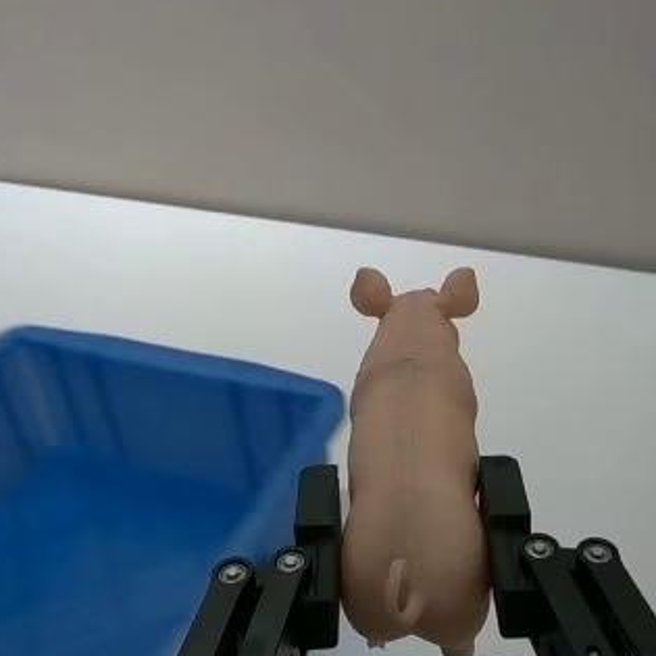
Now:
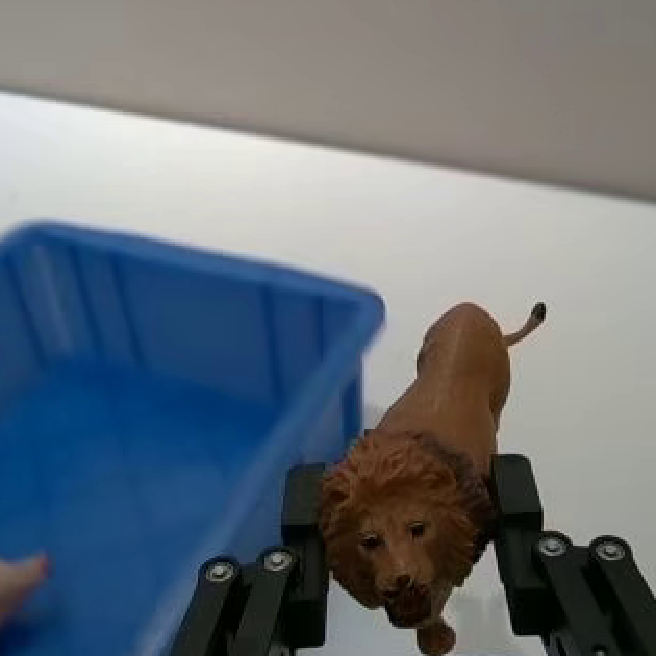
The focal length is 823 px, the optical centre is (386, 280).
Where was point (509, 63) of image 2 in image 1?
[473, 142]
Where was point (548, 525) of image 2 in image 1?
hidden
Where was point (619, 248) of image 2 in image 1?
[586, 318]
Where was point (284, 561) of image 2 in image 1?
on the gripper
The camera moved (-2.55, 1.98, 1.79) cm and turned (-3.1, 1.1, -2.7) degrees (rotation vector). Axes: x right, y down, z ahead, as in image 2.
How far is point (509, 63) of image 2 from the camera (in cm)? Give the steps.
In image 1: (473, 142)
Lens distortion: small
Without the rotation = (473, 142) rotated by (3.1, -1.1, 2.7) degrees = (465, 100)
Parallax in x = 465 - 509 = -44 px
Pixels from centre = 465 - 386 = 79 px
Depth = (focal length · move right - pixels from centre · move ahead) / parallax = (823 · (-2.55) - 79 · 1.79) / (-44) = (-2098.65 - 141.41) / (-44) = -2240.06 / (-44) = 50.9 cm
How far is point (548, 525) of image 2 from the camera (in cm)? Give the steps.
In image 1: hidden, so can't triangulate
Depth by eye ≈ 31.8 cm
